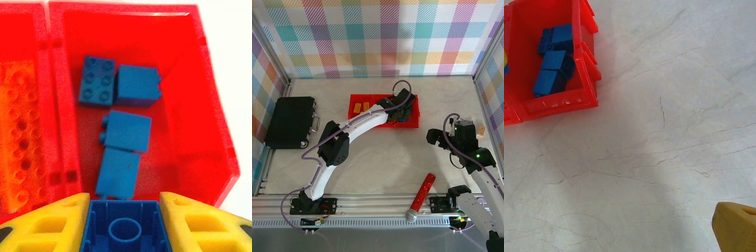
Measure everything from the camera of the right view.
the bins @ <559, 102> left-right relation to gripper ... left
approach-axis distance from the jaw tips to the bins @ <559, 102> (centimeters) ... 21.6
